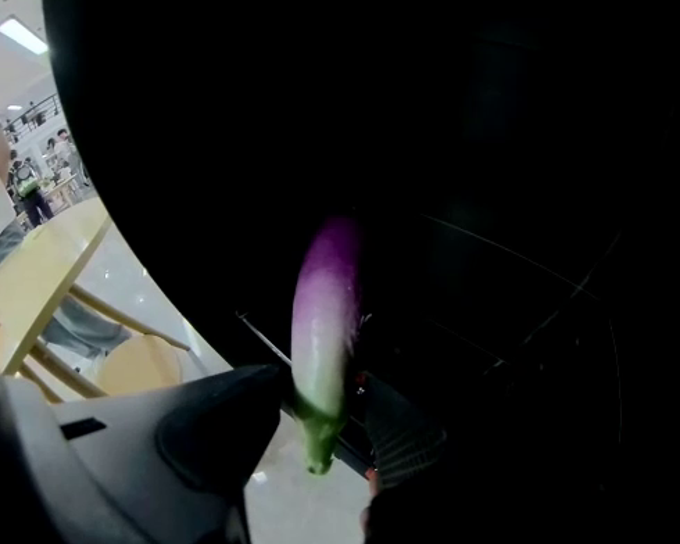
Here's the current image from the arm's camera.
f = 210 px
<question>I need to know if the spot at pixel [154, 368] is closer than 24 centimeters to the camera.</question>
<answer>No</answer>
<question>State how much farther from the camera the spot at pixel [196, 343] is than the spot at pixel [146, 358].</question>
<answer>The spot at pixel [196, 343] is 35.2 centimeters farther back.</answer>
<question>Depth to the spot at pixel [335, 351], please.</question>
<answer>Maybe 9.7 centimeters.</answer>
